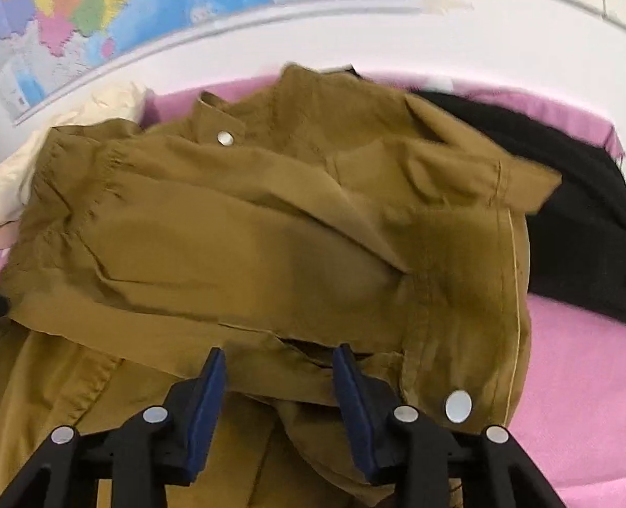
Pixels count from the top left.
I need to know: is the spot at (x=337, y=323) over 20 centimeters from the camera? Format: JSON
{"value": false}
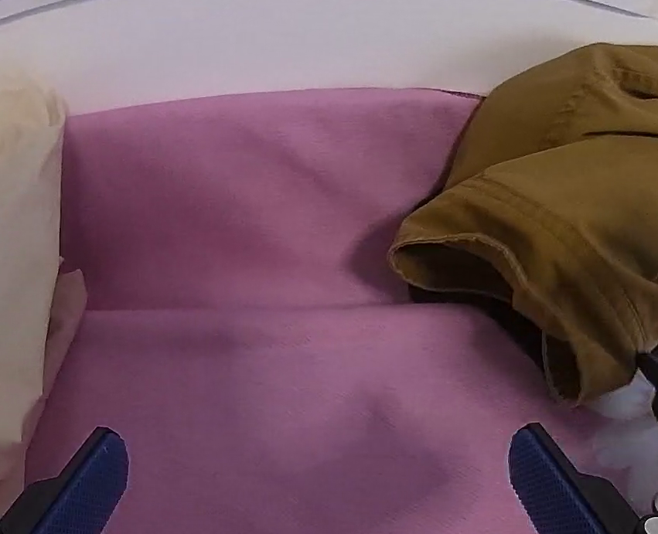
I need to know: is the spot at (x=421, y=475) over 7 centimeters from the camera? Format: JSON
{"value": true}
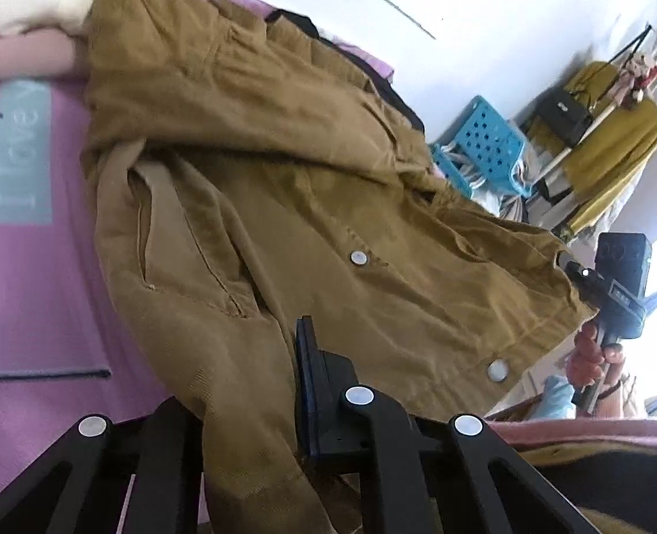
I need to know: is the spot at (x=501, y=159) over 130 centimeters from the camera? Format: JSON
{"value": false}
